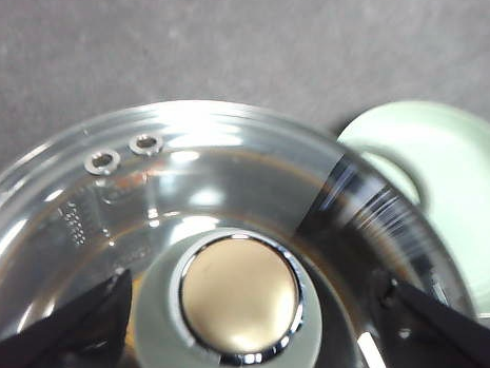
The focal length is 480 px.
Quick check: width of the knob?
(1) 1.5 inches (2) 0.8 inches
-> (1)
Give me the depth of the knob.
(1) 3.0 inches (2) 6.2 inches
-> (2)
